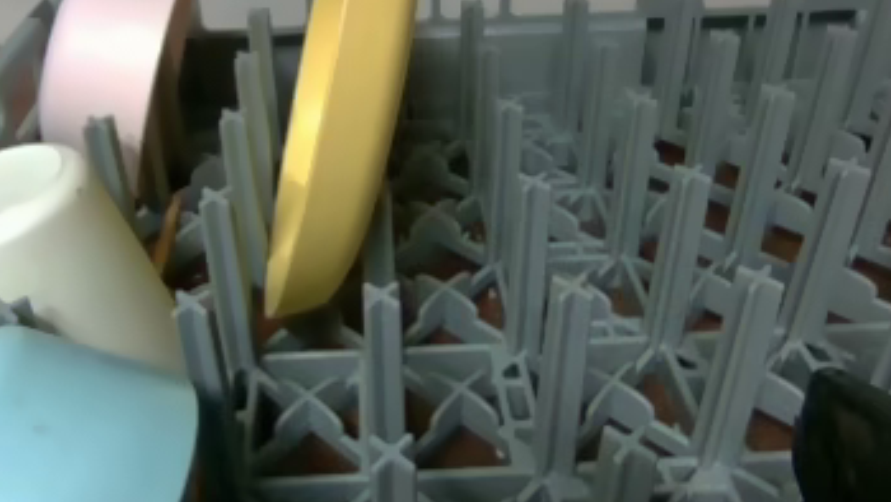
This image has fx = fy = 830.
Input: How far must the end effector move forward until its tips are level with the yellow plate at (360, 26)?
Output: 5.7 inches
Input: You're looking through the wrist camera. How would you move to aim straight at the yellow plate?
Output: left by 0.2 inches / up by 0.3 inches
